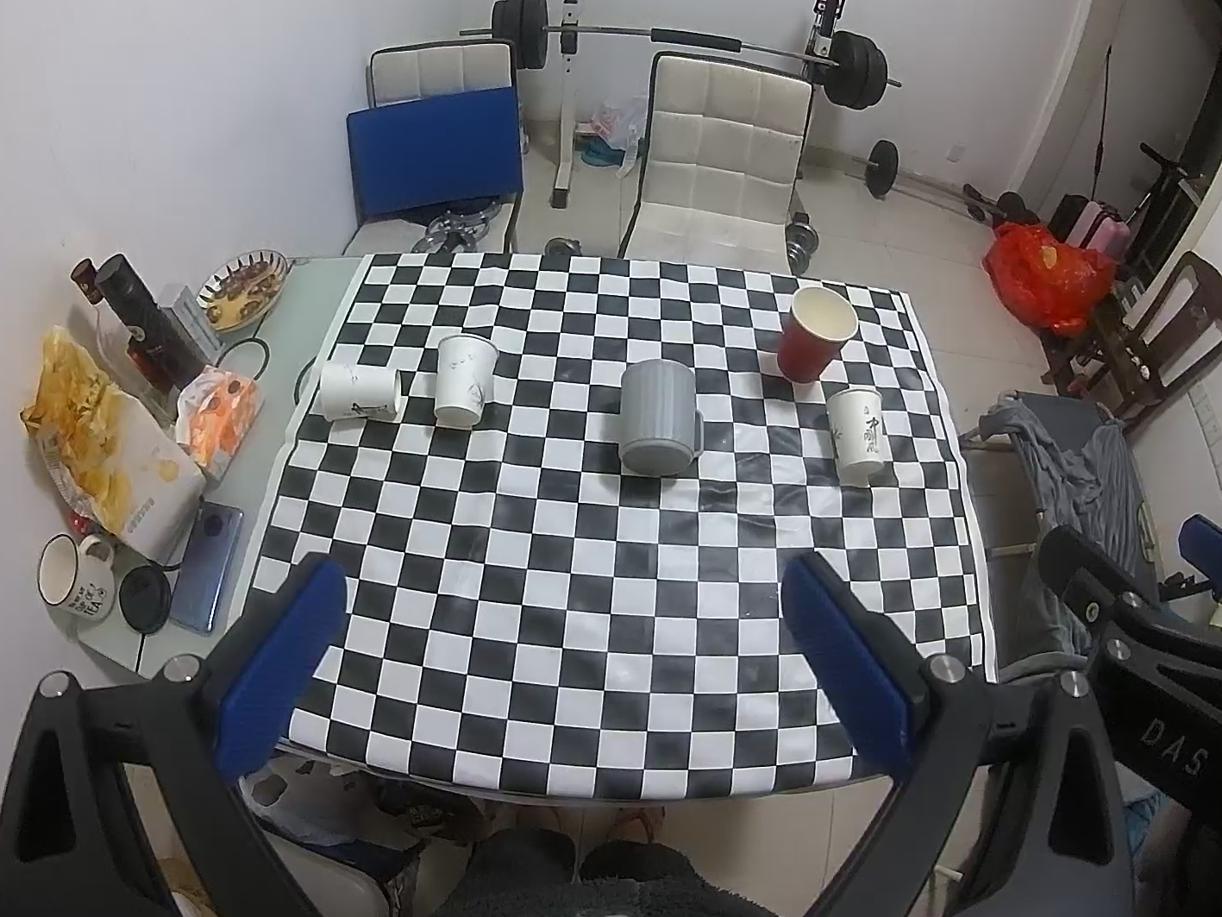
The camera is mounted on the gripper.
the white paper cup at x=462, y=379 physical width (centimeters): 7.0
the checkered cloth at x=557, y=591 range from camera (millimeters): 527
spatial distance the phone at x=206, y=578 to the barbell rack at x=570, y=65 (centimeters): 216.1
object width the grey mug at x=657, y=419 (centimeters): 9.5
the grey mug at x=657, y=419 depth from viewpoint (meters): 0.564
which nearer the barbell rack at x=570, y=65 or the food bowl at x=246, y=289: food bowl
